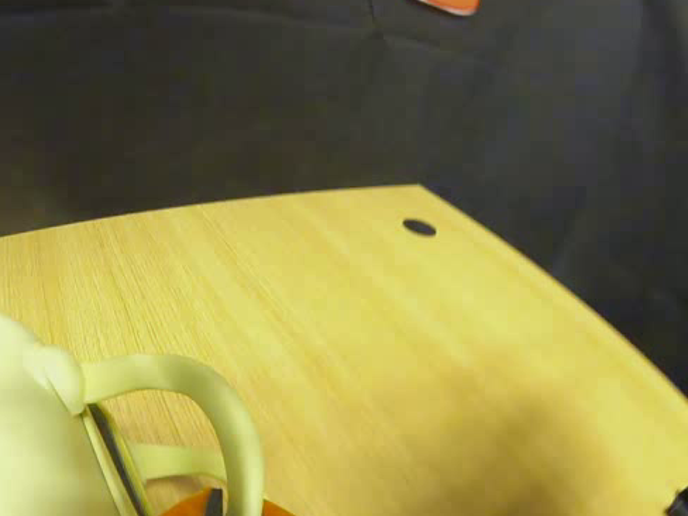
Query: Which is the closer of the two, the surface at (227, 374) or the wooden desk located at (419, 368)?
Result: The surface at (227, 374)
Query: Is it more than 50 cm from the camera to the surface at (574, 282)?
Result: Yep
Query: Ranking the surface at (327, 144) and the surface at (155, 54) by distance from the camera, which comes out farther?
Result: The surface at (327, 144)
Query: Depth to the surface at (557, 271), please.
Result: About 108.2 cm
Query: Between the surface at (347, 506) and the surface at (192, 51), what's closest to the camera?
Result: The surface at (347, 506)
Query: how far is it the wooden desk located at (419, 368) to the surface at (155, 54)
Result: About 47.3 cm
